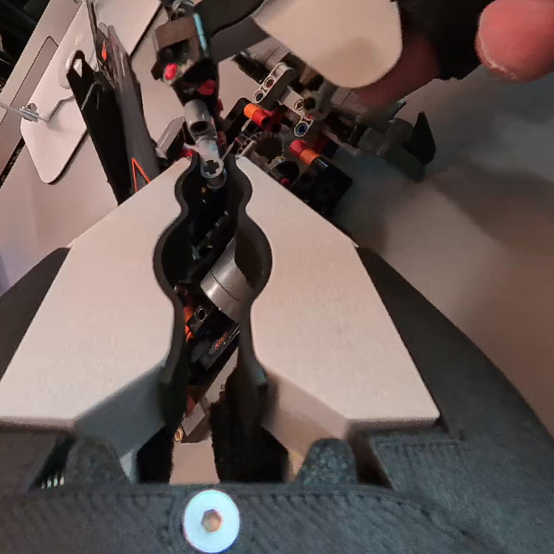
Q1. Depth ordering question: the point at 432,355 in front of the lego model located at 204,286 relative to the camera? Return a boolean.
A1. True

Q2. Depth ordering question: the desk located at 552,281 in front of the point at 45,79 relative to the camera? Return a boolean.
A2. True

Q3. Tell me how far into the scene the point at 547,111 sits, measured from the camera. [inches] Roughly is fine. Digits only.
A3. 7

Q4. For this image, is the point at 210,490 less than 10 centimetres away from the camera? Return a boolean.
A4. True

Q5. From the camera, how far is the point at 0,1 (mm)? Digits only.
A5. 965

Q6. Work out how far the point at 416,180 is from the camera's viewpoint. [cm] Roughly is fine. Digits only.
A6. 19

